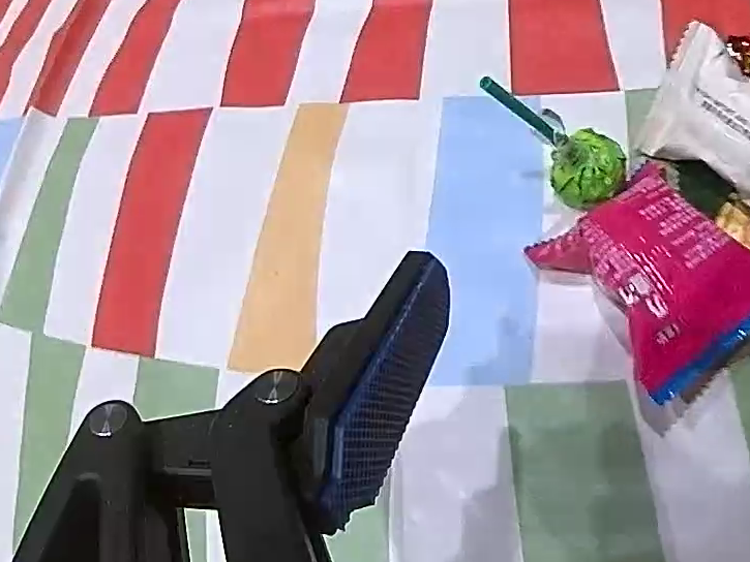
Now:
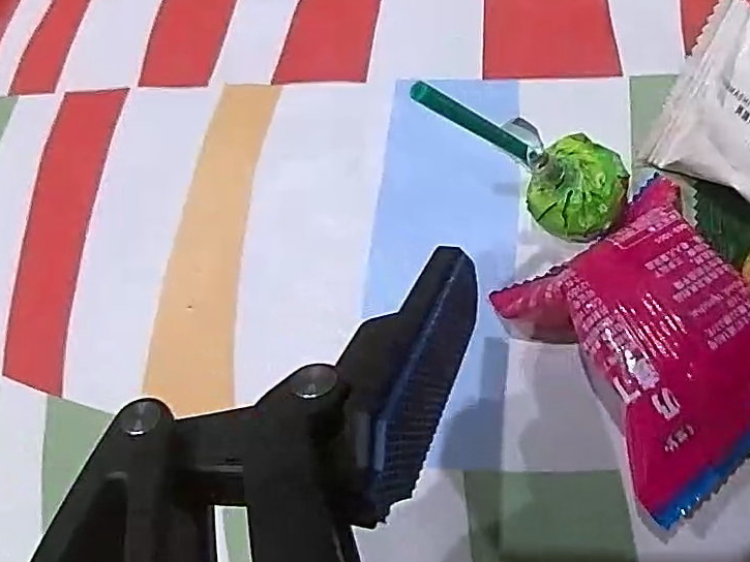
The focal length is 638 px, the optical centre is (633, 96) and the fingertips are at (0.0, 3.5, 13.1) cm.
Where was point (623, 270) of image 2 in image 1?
[624, 218]
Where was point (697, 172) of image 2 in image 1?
[677, 153]
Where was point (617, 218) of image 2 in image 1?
[618, 188]
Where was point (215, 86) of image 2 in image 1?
[290, 105]
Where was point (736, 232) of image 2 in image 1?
[706, 195]
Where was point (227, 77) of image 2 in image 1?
[300, 99]
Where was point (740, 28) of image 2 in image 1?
[703, 47]
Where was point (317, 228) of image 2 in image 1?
[383, 210]
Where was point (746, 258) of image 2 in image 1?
[717, 216]
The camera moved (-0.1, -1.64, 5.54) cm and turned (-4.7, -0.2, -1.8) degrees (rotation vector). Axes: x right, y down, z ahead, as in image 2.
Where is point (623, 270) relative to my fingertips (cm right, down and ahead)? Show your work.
Match in image 1: (624, 218)
Lens distortion: small
Without the rotation = (624, 218) rotated by (4.7, 0.2, 1.8) degrees = (623, 164)
Disparity in y = 164 - 270 = -106 px
Pixels from centre = 164 - 96 = 68 px
Depth = (focal length * move down - pixels from centre * move ahead) / disparity = (638 * (-1.64) - 68 * 5.54) / (-106) = (-1046.32 - 376.72) / (-106) = -1423.04 / (-106) = 13.4 cm
Right of the camera = (x - centre x) * depth / focal length = (623 - 633) * 13.4 / 638 = -0.2 cm
Down from the camera = (y - centre y) * depth / focal length = (270 - 96) * 13.4 / 638 = 3.7 cm
Offset = (right, down, depth) - fingertips = (-0.2, 3.7, 13.4) - (0.0, 3.5, 13.1) = (-0.2, 0.2, 0.3) cm
Would closing now pinch that exact spot? yes
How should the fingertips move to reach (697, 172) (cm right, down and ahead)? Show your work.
Match in image 1: (677, 153)
Lens distortion: small
Without the rotation = (677, 153) rotated by (4.7, 0.2, 1.8) degrees = (678, 102)
Disparity in y = 102 - 172 = -70 px
Pixels from centre = 102 - 96 = 6 px
Depth = (focal length * move down - pixels from centre * move ahead) / disparity = (638 * (-1.64) - 6 * 5.54) / (-70) = (-1046.32 - 33.24) / (-70) = -1079.56 / (-70) = 15.4 cm
Right of the camera = (x - centre x) * depth / focal length = (697 - 633) * 15.4 / 638 = 1.5 cm
Down from the camera = (y - centre y) * depth / focal length = (172 - 96) * 15.4 / 638 = 1.8 cm
Offset = (right, down, depth) - fingertips = (1.5, 1.8, 15.4) - (0.0, 3.5, 13.1) = (1.5, -1.7, 2.3) cm
Would closing now pinch that exact spot? no
